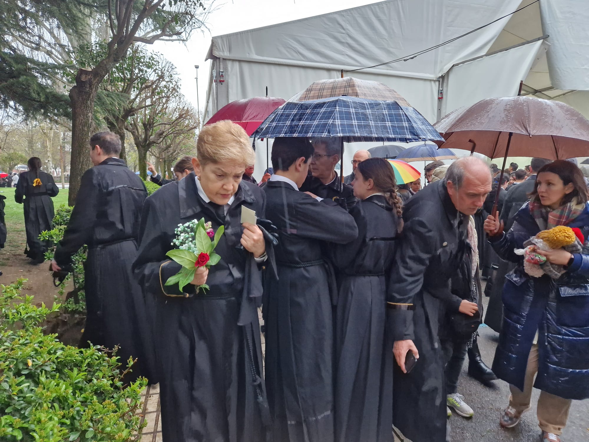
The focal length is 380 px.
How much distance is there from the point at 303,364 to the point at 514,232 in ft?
6.23

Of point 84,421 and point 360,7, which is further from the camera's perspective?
point 360,7

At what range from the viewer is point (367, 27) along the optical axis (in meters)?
9.09

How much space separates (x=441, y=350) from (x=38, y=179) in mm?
8263

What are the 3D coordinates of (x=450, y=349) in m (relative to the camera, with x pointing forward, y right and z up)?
(2.73, 1.13, -0.93)

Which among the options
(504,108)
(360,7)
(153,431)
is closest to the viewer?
(504,108)

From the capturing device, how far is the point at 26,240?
8.05 meters

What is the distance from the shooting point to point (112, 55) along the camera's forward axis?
6.77m

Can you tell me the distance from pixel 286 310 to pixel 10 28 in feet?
24.2

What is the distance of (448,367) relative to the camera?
10.4 feet

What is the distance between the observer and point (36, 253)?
7.79m

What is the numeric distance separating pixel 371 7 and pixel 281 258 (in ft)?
28.5

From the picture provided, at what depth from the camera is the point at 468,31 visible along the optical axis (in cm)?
970

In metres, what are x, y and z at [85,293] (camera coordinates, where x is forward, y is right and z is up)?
(3.27, -1.80, -0.63)

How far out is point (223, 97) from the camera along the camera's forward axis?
26.8ft

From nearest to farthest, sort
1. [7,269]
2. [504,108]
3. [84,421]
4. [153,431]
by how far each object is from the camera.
[84,421], [504,108], [153,431], [7,269]

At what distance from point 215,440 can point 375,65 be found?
9.19 meters

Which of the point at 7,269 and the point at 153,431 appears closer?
the point at 153,431

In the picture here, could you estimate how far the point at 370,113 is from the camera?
2.18 metres

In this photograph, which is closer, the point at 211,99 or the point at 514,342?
the point at 514,342

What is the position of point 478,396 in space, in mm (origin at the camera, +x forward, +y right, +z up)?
(3438, 1669, -1594)

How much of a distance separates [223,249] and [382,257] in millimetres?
989

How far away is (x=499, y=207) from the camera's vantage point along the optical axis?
250 inches
